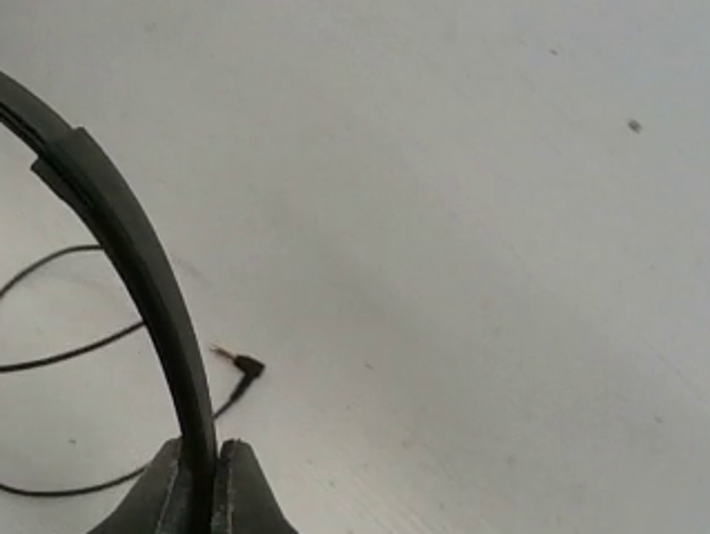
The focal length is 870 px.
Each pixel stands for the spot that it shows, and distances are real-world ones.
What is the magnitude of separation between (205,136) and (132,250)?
0.341 meters

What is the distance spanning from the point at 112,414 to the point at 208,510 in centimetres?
29.9

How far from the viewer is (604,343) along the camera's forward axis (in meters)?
0.420

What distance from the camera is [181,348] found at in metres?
0.123

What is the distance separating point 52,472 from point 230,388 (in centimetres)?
9.2

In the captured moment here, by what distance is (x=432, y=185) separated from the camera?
44.6 centimetres

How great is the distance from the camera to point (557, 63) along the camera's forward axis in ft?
1.551

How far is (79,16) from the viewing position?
474 mm

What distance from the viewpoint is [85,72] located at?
18.18 inches

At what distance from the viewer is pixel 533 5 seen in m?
0.485

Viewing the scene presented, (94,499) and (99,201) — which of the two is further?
(94,499)

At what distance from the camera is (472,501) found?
15.38 inches

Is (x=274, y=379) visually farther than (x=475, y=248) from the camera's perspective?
No

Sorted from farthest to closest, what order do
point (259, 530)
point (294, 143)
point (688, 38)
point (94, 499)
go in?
1. point (688, 38)
2. point (294, 143)
3. point (94, 499)
4. point (259, 530)

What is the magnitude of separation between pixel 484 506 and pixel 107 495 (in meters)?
0.171

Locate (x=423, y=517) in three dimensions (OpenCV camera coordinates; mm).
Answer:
(31, 112, 387)

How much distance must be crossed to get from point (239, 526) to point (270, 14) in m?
0.414

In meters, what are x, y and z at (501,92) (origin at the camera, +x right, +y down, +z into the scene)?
(0.072, -0.087, 0.466)

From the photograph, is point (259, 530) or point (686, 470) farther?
point (686, 470)

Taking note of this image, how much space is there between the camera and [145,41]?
18.50 inches

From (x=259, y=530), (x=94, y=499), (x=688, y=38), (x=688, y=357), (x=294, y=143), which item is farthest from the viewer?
(x=688, y=38)

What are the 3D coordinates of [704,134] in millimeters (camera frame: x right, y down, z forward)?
(170, -63, 461)

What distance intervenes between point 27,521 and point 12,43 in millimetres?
257
